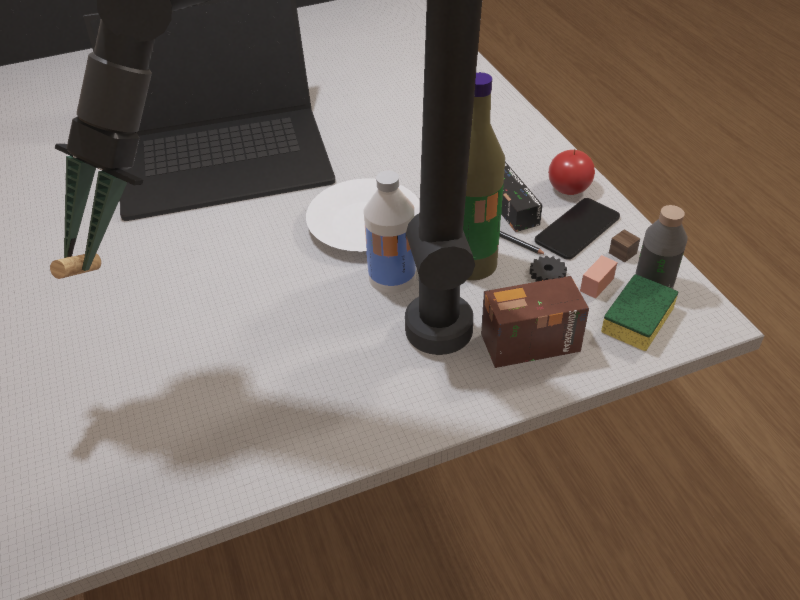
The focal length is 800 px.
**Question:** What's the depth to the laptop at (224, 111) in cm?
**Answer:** approximately 144.3 centimetres

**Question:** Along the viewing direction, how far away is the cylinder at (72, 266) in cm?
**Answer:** approximately 87.1 centimetres

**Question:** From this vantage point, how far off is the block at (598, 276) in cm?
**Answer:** approximately 110.3 centimetres

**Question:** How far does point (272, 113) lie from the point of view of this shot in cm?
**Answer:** approximately 146.7 centimetres

